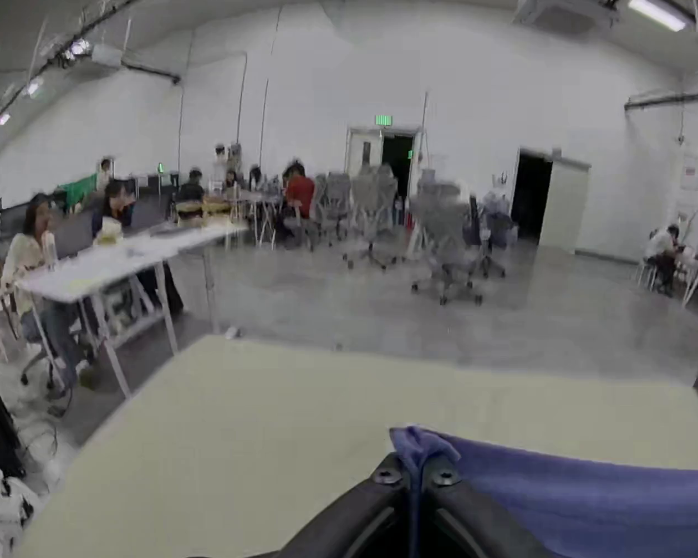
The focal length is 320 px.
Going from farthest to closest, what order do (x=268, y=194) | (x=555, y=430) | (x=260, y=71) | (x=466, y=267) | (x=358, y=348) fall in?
(x=260, y=71) → (x=268, y=194) → (x=466, y=267) → (x=358, y=348) → (x=555, y=430)

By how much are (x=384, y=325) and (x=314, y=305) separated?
67.4 centimetres

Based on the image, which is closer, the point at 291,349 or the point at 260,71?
the point at 291,349

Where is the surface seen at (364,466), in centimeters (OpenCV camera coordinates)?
(1.8, 38.7, 58.1)

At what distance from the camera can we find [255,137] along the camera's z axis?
682.1cm

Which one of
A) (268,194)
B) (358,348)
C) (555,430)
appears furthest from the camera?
(268,194)

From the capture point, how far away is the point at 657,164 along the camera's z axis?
15.008 feet

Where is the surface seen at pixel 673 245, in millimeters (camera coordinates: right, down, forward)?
(5244, -787, 3274)

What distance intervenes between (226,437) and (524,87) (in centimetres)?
734.1

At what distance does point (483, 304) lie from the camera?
2.79 meters

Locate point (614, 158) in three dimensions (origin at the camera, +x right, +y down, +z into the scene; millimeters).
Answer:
(5584, -2952, 4947)

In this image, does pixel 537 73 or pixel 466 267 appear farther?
pixel 537 73

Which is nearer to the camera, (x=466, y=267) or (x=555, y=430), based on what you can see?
(x=555, y=430)

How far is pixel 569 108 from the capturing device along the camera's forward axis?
195.98 inches

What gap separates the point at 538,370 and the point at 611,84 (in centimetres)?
718.6

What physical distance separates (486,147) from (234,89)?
5901 millimetres

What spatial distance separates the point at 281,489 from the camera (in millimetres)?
525

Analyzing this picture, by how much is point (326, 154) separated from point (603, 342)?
244.09 inches

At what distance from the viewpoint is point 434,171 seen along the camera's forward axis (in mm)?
6202

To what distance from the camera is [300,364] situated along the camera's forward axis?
964mm

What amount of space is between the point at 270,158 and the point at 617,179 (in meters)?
7.84

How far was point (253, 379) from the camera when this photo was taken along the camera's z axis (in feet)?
2.90

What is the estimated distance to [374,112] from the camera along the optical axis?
6.11 m
